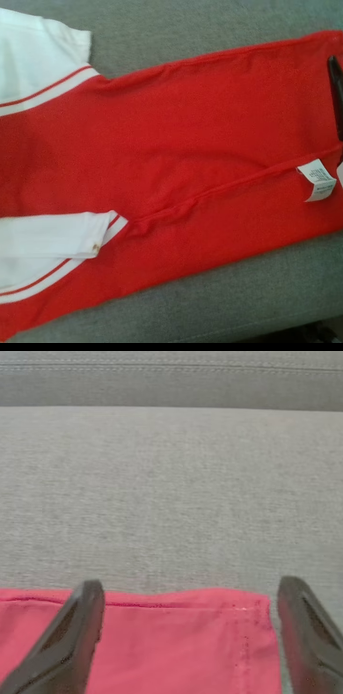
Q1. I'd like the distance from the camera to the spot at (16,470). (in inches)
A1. Estimated at 10.2 in.

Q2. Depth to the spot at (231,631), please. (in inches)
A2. Maybe 6.7 in.

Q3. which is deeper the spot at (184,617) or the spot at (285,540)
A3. That's the spot at (285,540).

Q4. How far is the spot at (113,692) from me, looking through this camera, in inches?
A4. It's 6.2 in away.

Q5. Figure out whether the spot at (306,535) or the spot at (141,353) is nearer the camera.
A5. The nearer one is the spot at (306,535).

